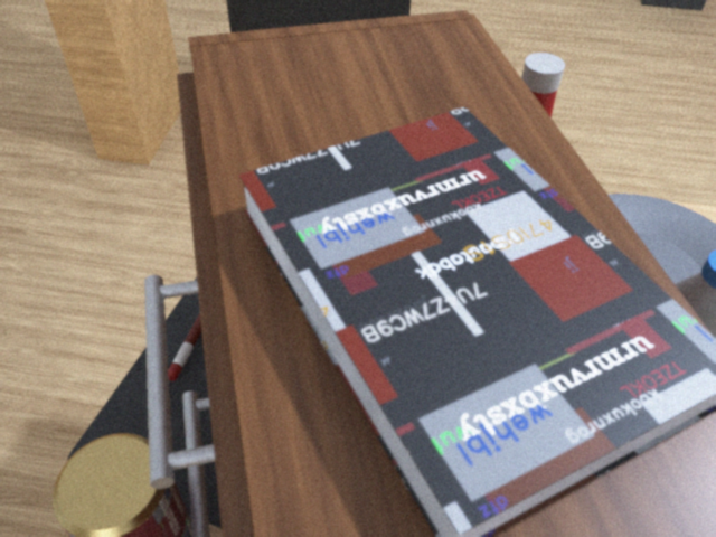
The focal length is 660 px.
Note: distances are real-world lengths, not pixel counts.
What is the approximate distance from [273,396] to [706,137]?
2012 mm

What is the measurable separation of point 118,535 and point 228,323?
0.173 meters

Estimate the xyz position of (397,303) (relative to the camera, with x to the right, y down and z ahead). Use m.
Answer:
(0.016, 0.014, 0.261)

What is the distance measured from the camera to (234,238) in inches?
12.47

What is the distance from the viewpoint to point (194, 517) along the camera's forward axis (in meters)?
0.419

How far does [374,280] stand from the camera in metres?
0.269

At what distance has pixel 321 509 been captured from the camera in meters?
0.228

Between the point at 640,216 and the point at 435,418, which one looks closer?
the point at 435,418

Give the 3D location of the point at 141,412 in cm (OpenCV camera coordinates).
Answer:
(-18.2, 12.1, 55.3)

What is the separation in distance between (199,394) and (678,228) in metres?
0.522

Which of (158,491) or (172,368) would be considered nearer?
(158,491)

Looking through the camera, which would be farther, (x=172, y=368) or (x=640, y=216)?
(x=640, y=216)

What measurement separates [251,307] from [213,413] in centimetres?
4.8

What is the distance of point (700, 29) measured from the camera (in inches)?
92.70

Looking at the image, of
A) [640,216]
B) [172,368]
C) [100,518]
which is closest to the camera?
[100,518]

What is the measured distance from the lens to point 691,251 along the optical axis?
68.8 centimetres

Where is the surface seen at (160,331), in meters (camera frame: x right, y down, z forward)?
(-0.108, 0.035, 0.360)

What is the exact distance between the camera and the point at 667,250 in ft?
2.268

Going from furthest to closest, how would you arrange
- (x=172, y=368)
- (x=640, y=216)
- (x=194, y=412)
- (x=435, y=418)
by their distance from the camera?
(x=640, y=216) → (x=172, y=368) → (x=194, y=412) → (x=435, y=418)

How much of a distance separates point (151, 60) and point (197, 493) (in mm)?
1514

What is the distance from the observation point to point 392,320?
0.255 m

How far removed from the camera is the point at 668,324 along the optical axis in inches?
10.09
